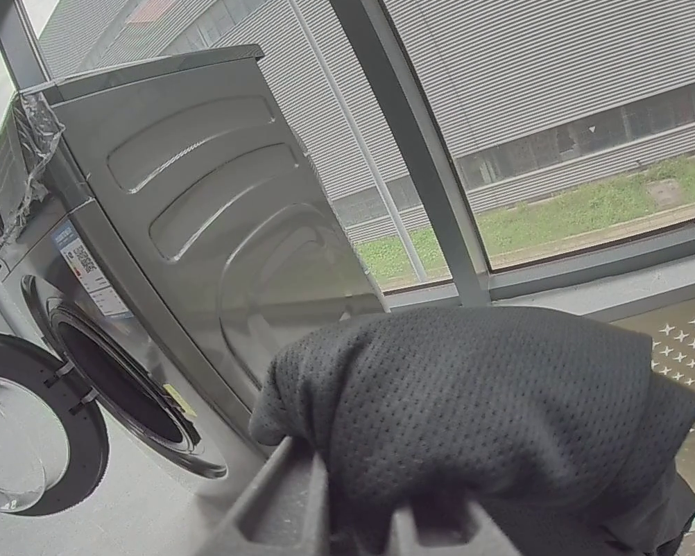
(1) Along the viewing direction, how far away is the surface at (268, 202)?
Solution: 48.8 cm
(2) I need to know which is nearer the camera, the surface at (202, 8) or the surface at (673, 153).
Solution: the surface at (673, 153)
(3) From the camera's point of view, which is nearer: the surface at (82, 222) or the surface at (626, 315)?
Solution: the surface at (82, 222)
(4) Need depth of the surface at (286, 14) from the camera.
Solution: 76.4 cm
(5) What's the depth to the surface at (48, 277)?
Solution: 37.4 cm
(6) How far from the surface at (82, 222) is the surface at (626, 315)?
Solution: 58.6 cm
